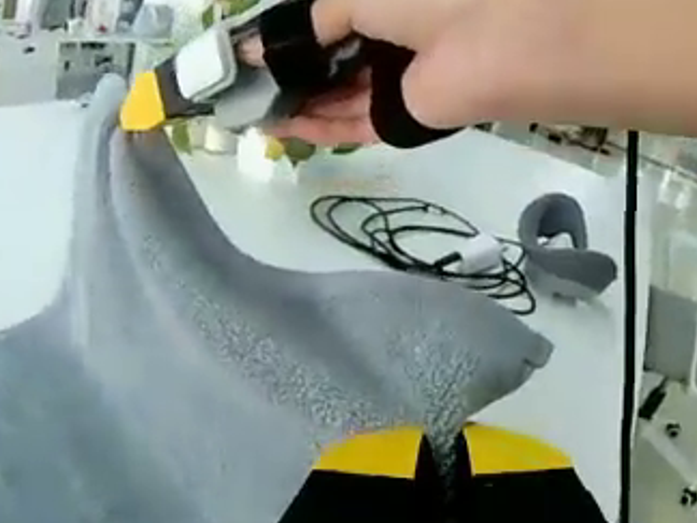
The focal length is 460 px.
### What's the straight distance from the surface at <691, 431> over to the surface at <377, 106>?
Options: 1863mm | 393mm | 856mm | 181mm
1863mm

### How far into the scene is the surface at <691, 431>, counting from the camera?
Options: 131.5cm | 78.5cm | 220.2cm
131.5cm

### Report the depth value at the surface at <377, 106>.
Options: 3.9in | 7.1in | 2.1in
7.1in

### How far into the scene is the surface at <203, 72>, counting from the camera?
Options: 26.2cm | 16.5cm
16.5cm

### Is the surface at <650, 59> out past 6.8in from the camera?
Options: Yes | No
No

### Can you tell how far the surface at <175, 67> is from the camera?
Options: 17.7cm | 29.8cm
17.7cm

